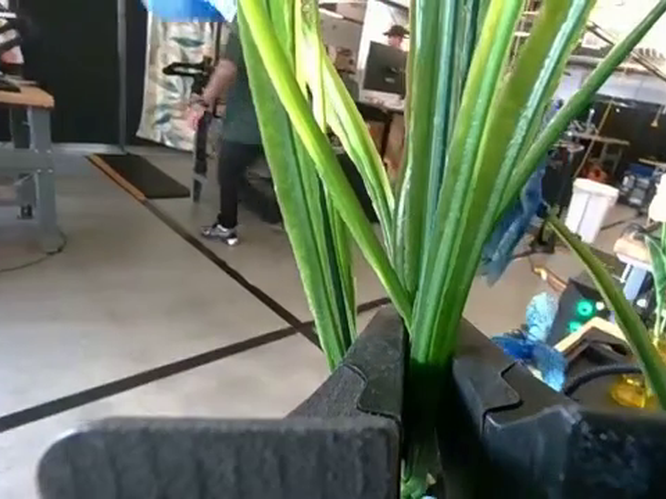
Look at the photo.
Can you tell how far pixel column 160, row 129 is from the camera in metres?
Roughly 5.02 m.
Please verify whether the lens is less than 10 m from pixel column 151, row 47.
Yes.
Pixel column 240, row 359 — depth in metres?
Roughly 1.98 m.
From this vantage point, how far off is pixel column 47, row 218 in metres?
Roughly 2.77 m.
how far away is pixel column 379, row 478 from the camera in this shot
In metres, please.
Roughly 0.04 m.
Depth-wise, how much farther is pixel column 40, row 208 than pixel column 43, row 280 in metres?
Roughly 0.36 m.
